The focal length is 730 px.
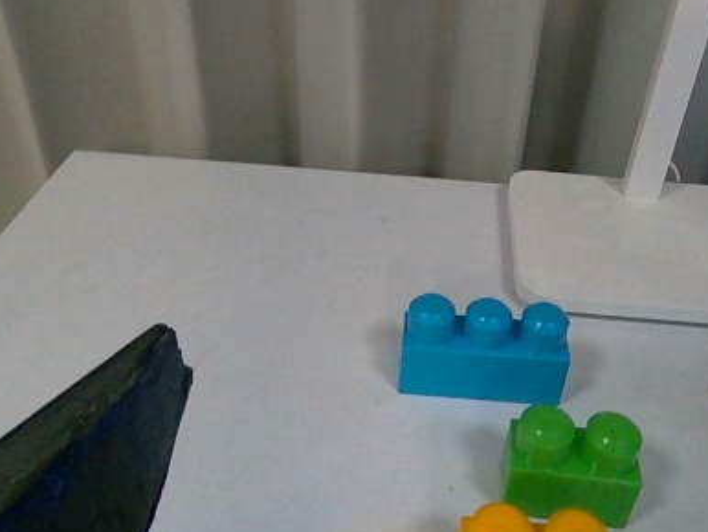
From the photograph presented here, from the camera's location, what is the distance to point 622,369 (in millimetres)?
454

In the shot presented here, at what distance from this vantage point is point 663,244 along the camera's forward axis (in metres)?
0.545

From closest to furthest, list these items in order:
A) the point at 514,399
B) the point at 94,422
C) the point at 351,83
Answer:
the point at 94,422 → the point at 514,399 → the point at 351,83

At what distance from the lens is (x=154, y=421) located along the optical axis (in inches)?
3.65

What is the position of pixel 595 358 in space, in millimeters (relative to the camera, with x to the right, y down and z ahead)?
(154, 59, 461)

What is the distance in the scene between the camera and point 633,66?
1.996 feet

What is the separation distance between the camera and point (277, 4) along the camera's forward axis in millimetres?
627

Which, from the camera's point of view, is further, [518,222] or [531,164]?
[531,164]

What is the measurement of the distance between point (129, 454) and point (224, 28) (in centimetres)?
60.7

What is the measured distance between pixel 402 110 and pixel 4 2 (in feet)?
1.170

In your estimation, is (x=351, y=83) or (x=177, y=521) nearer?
(x=177, y=521)

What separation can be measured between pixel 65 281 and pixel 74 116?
0.258 meters

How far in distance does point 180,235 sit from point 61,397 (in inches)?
19.60

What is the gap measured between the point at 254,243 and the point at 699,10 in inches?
14.30

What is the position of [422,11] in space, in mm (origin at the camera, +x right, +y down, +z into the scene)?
(60, -221, 621)

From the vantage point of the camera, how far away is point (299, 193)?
62.8 cm

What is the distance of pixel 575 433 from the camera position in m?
0.357

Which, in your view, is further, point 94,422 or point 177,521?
point 177,521

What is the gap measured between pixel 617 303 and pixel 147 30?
0.450 meters

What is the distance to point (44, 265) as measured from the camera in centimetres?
53.9

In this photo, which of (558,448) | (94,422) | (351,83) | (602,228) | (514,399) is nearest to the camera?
(94,422)

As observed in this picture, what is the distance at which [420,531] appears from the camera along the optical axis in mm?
364

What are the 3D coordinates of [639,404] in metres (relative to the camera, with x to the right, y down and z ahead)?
(0.169, 0.082, 0.429)
